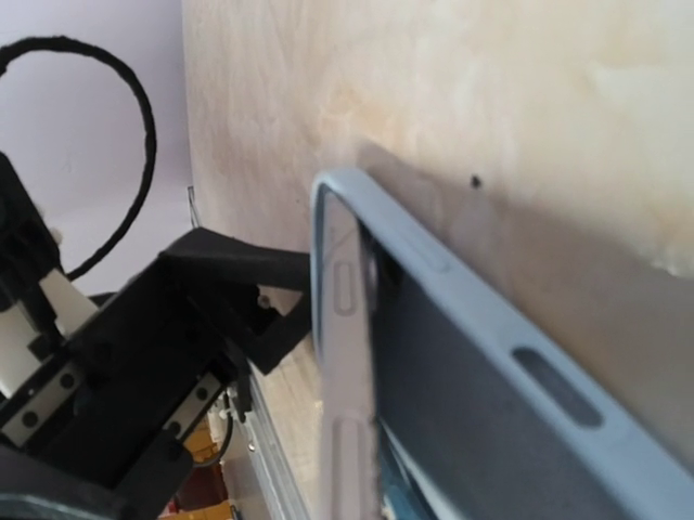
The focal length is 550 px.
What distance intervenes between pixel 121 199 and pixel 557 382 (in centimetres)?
63.5

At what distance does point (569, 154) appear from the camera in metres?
0.077

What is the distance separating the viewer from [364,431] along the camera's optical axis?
0.068 metres

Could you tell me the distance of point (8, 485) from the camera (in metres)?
0.125

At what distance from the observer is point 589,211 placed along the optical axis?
0.248ft

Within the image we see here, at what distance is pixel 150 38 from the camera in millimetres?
551

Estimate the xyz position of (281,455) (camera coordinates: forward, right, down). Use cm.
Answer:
(34.8, -3.9, 12.7)

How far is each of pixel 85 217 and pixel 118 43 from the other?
21.1cm

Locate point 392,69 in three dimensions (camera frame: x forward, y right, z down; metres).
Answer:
(0.126, 0.012, -0.045)

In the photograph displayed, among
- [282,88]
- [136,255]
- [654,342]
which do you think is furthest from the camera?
[136,255]

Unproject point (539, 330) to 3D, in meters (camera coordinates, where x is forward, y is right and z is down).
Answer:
(0.087, 0.032, 0.011)

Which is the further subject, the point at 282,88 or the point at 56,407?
the point at 282,88

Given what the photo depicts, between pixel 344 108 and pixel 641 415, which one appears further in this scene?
pixel 344 108

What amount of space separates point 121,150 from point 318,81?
49.6 cm

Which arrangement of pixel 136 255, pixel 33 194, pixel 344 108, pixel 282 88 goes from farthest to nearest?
pixel 136 255, pixel 33 194, pixel 282 88, pixel 344 108

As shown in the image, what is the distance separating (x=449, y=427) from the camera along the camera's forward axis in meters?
0.115

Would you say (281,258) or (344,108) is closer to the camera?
(344,108)

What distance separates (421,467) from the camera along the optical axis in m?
0.131

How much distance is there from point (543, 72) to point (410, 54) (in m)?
0.044

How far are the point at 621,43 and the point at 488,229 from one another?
0.142 feet

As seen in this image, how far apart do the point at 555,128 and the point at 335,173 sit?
69 mm

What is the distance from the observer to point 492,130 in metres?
0.094

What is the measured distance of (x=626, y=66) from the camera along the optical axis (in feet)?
0.212
